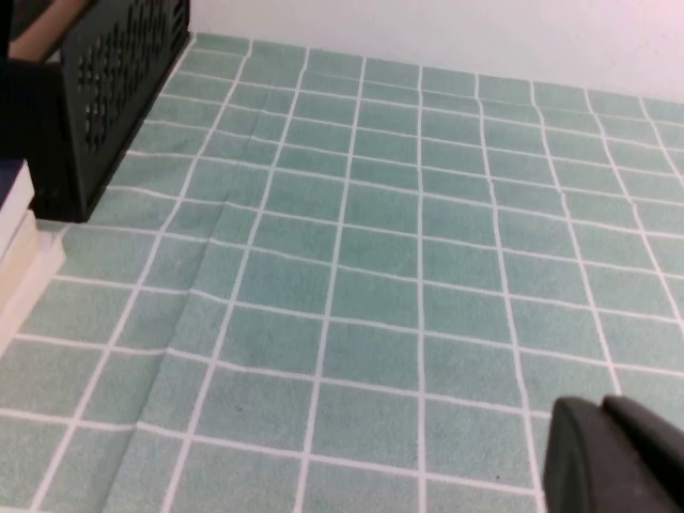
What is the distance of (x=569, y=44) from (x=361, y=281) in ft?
1.045

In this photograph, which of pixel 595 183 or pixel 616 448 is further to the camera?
pixel 595 183

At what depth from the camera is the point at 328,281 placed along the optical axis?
0.339 metres

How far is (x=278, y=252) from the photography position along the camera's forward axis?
35.0cm

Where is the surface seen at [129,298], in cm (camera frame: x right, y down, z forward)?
(-9.8, 1.6, 31.0)

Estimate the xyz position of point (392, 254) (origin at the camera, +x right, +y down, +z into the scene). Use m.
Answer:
(0.033, -0.006, 0.362)

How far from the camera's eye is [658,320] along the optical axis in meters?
0.354

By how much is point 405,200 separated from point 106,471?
0.775 feet

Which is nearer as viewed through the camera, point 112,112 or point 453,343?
point 453,343

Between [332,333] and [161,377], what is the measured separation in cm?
8.2

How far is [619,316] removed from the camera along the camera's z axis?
351mm

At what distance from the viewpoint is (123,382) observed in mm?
275

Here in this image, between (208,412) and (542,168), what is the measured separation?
0.300 m

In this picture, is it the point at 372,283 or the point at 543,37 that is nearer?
the point at 372,283

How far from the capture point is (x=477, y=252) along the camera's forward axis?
14.76 inches

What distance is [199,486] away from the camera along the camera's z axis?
0.246m

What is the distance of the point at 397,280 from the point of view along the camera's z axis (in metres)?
0.347

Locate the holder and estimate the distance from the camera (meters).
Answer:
(108, 87), 0.355 meters
